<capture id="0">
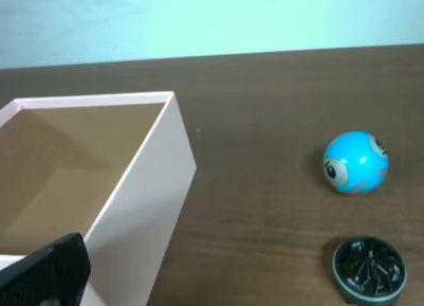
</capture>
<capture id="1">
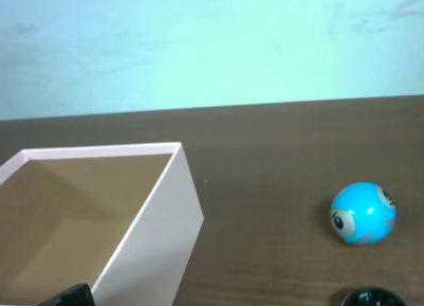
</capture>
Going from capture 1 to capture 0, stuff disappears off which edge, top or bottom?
top
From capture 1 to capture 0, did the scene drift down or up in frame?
up
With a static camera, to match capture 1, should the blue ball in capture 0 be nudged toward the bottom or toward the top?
toward the bottom
